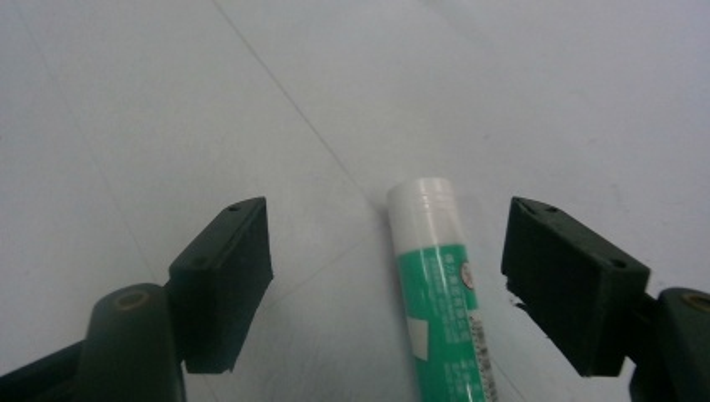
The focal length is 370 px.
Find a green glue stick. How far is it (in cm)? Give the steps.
Location: (449, 350)
Edges: (404, 300), (473, 286)
Size in pixels = √((473 - 404)² + (300 - 286)²) = 70 px
Actual size ≈ 2.3 cm
Distance from the camera = focal length × actual size / size in pixels = 370 × 2.3 / 70 = 12.2 cm
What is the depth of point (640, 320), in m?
0.07
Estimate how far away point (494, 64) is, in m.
0.17
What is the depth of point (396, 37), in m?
0.18
